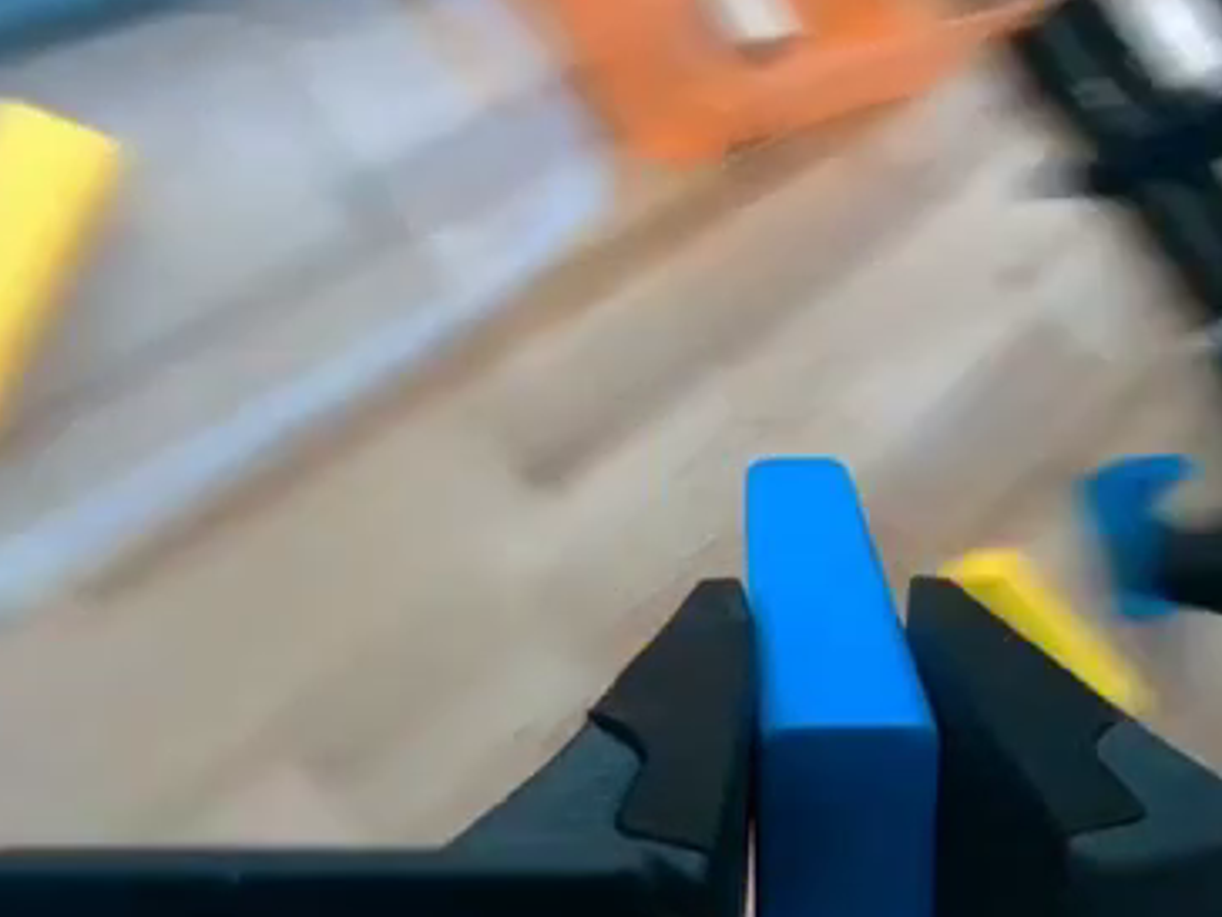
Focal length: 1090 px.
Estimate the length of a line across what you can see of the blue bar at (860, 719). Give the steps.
True size ~ 1.3 cm
Edge pixels: (759, 722), (930, 717)
Size in pixels = sqrt((930 - 759)**2 + (722 - 717)**2) = 171 px
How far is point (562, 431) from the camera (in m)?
0.34
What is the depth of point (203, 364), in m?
0.29
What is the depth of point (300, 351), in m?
0.30
